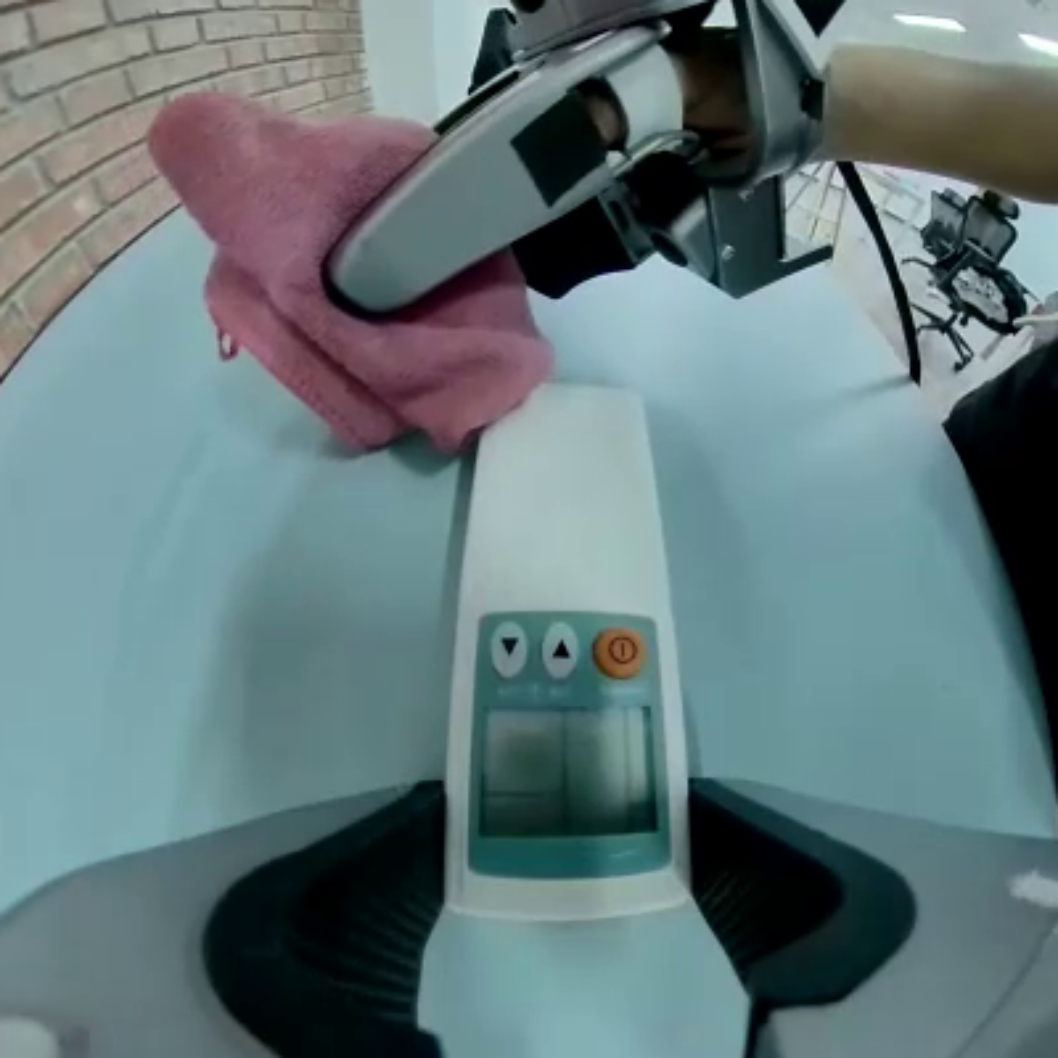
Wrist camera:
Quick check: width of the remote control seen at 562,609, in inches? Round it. About 2 in
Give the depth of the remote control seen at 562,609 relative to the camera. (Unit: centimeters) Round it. About 11 cm
